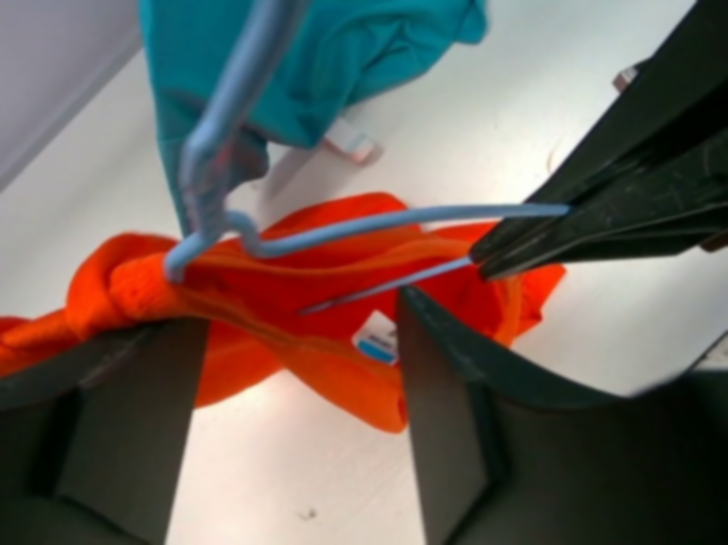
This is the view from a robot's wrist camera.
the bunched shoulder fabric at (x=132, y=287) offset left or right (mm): 33 left
